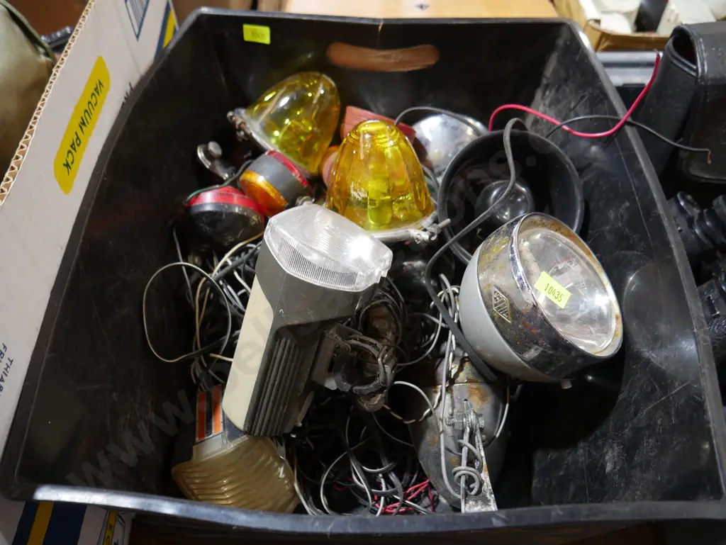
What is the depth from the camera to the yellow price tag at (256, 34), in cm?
56.7
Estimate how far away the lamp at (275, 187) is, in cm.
52.0
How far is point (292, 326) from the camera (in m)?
0.351
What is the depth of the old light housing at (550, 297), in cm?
47.2
